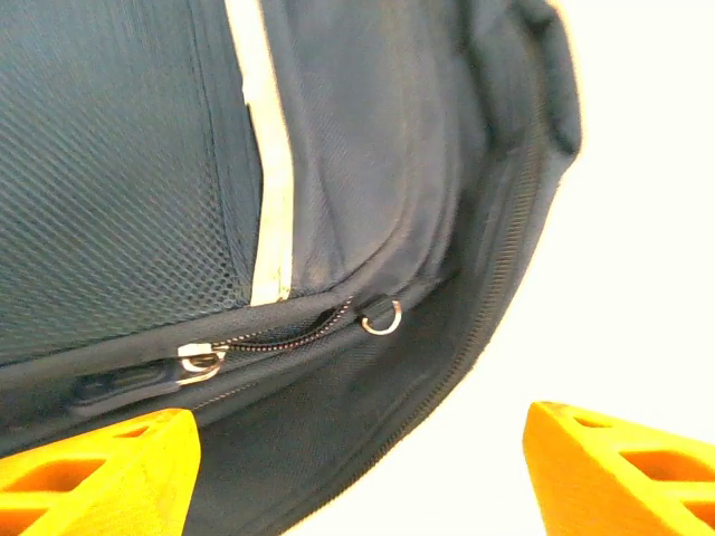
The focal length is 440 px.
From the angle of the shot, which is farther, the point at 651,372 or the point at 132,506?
the point at 651,372

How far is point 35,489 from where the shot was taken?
0.067 m

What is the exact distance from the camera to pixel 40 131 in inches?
3.83

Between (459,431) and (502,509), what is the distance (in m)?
0.033

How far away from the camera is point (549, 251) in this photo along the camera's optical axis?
203 mm

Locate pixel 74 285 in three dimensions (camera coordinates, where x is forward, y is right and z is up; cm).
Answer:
(9.7, -6.3, -0.5)

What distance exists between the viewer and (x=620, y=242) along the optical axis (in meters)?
0.209

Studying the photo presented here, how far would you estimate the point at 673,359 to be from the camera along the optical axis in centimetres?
19.5

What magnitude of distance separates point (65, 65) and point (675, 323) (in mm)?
250

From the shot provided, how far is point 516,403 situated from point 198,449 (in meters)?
0.134

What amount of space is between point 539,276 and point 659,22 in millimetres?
188

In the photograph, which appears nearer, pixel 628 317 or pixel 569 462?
pixel 569 462

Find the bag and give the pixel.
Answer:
(336,169)

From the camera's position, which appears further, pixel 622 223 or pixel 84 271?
pixel 622 223

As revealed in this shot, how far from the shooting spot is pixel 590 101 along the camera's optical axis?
23.3 centimetres

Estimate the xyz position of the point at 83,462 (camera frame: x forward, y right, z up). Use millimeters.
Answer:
(72, -45, -33)

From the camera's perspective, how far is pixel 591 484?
0.068m

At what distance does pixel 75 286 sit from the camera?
0.097 m
